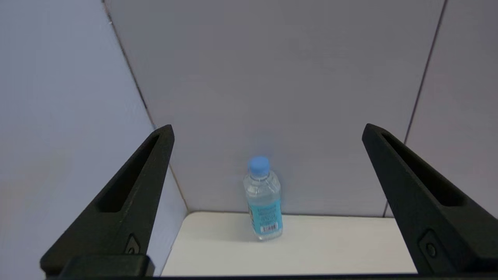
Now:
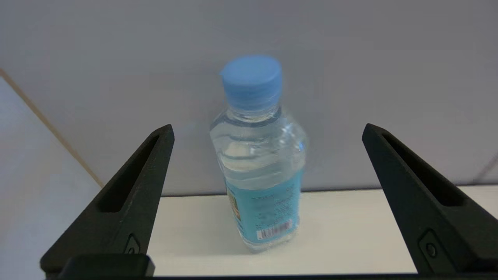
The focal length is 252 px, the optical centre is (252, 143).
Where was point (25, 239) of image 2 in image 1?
[163, 221]
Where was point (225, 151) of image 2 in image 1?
[248, 189]
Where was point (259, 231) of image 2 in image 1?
[261, 227]
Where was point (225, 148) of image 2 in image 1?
[248, 188]
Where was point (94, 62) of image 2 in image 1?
[200, 151]
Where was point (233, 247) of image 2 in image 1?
[250, 239]
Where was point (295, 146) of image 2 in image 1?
[274, 189]
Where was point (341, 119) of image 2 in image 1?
[302, 178]
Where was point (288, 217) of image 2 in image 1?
[275, 221]
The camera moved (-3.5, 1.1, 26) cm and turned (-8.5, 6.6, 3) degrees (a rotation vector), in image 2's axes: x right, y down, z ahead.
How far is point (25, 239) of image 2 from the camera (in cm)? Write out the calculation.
Same point in image 1: (163, 221)
Lens distortion: small
With the camera's turn undone = (163, 221) rotated by (8.5, -6.6, -3) degrees = (136, 190)
Parallax in x = 136 − 25 = 111 px
Pixels from centre = 136 − 252 = -116 px
Depth = (focal length × move right − pixels from centre × move ahead) / parallax = (252 × (-3.5) − (-116) × 26) / 111 = (-882 − (-3016)) / 111 = 2134 / 111 = 19.2 cm
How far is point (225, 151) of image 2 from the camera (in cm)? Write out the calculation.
Same point in image 1: (248, 189)
Lens distortion: small
With the camera's turn undone = (248, 189) rotated by (8.5, -6.6, -3) degrees = (220, 152)
Parallax in x = 220 − 225 = -5 px, too small to triangulate
Depth ≈ 15.3 cm
